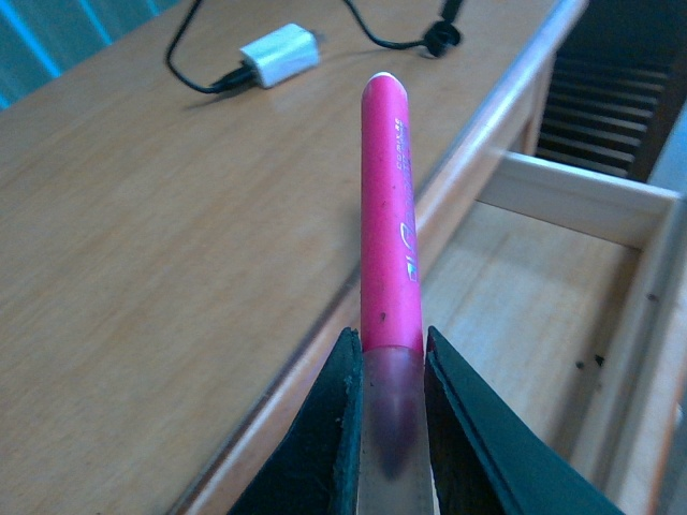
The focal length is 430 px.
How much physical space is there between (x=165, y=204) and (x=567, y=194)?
31.6 centimetres

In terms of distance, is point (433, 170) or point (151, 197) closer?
point (433, 170)

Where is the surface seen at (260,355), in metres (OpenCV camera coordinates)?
(-0.037, 0.041, 0.191)

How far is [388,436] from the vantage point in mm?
74

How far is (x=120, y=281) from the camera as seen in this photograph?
0.241 meters

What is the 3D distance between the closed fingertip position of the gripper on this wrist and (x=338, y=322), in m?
0.098

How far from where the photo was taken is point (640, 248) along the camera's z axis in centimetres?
34.7

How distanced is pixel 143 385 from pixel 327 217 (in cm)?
12.5

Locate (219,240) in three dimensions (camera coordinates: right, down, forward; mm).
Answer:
(-71, -13, 246)

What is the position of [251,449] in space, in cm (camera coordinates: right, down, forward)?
(-3.7, 7.5, 17.1)

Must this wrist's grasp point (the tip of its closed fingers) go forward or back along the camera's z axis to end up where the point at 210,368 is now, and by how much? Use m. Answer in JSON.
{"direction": "forward", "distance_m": 0.090}

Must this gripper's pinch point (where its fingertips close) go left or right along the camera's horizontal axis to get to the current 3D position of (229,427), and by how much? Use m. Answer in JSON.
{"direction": "left", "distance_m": 0.055}

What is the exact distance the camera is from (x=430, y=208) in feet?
0.773

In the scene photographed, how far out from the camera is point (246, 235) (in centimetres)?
24.5

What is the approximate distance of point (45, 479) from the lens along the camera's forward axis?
175 mm

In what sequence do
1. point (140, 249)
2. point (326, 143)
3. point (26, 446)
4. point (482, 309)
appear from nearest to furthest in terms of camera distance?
point (26, 446), point (140, 249), point (326, 143), point (482, 309)

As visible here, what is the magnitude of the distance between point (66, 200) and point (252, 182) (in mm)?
153

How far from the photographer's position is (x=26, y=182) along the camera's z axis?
348 mm

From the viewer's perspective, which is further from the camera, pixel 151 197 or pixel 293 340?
pixel 151 197

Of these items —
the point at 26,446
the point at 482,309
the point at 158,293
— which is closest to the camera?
the point at 26,446

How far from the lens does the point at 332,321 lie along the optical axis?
19.9 centimetres

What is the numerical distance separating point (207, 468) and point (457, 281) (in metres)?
0.256

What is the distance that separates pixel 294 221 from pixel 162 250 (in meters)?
0.081

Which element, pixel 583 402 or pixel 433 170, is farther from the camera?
pixel 583 402

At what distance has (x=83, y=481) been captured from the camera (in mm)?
171

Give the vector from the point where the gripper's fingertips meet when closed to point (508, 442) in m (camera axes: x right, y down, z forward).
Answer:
(0.016, 0.006, -0.038)

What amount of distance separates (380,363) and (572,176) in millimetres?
320
